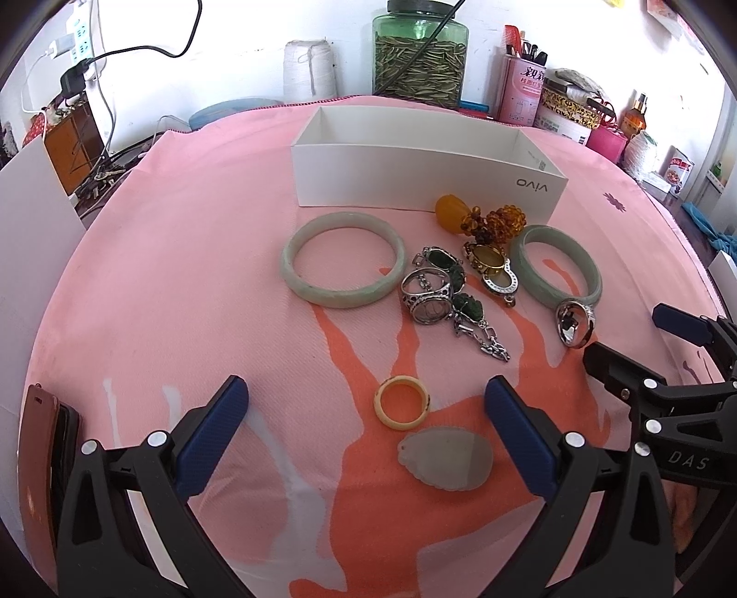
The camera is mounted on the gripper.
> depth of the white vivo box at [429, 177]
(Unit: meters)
Approximately 0.161 meters.
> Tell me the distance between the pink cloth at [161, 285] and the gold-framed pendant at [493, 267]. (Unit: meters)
Approximately 0.199 meters.
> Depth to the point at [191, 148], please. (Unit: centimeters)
Approximately 24.9 centimeters.
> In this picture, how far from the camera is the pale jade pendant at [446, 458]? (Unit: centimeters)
Approximately 9.3 centimeters.
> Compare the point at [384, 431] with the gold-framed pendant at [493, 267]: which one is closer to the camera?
The point at [384, 431].
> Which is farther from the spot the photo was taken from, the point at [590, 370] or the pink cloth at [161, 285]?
The pink cloth at [161, 285].
